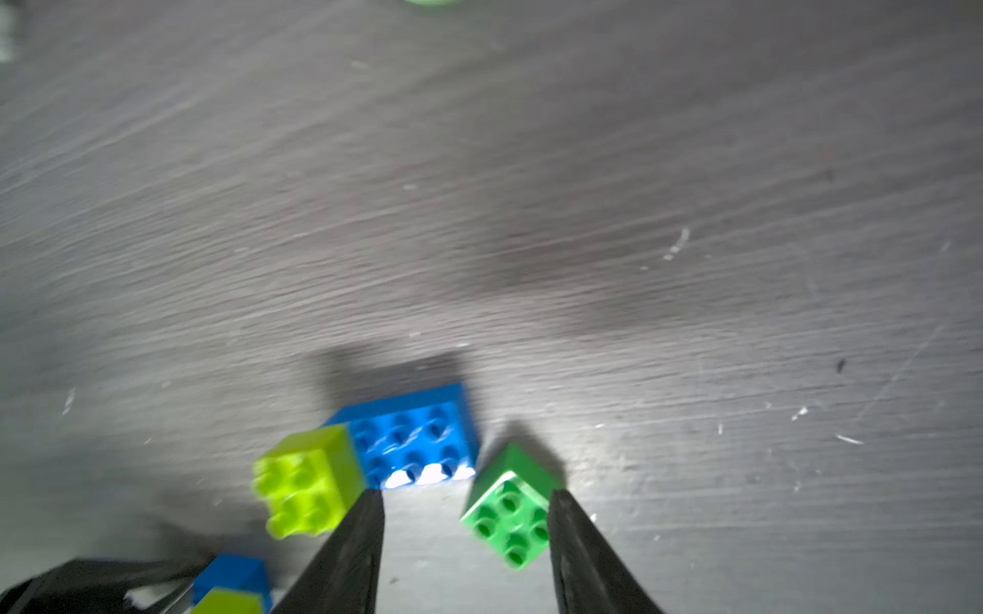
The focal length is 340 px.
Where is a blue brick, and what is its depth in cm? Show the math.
Pixel: (414, 436)
Opposite edges: (356, 452), (474, 428)
Apparent size = sqrt((474 - 356)^2 + (452 - 428)^2) = 120 px
Actual size ≈ 5.0 cm
Distance = focal length * actual size / apparent size = 340 * 5.0 / 120 = 14.2 cm
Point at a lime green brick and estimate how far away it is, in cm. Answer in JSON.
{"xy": [308, 482], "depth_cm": 13.0}
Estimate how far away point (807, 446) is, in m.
0.127
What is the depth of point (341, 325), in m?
0.161
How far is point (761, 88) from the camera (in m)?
0.110
